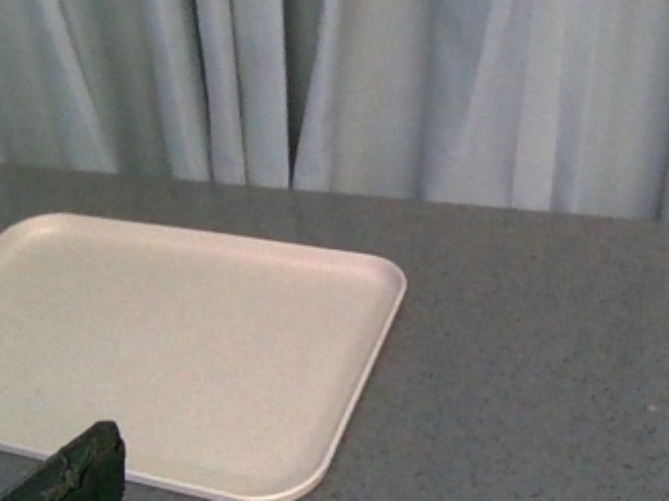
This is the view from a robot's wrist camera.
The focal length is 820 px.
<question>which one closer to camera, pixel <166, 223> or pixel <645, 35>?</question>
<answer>Pixel <645, 35>.</answer>
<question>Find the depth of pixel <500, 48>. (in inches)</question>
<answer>~23 in.</answer>
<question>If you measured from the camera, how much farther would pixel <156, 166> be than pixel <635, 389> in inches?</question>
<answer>~11 in.</answer>
